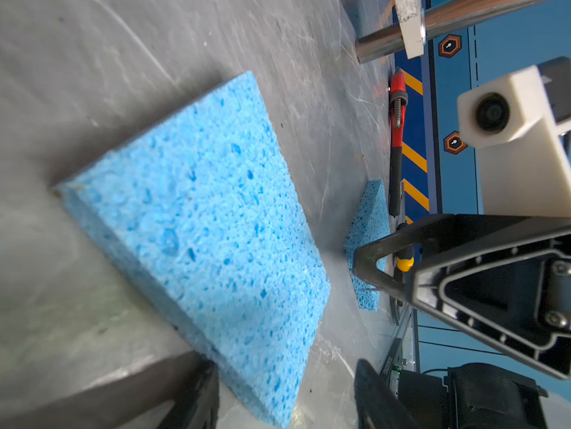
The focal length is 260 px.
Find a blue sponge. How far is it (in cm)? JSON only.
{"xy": [185, 205], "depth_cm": 7.4}
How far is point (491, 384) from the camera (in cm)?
28.9
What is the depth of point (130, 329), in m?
0.073
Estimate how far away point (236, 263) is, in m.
0.091
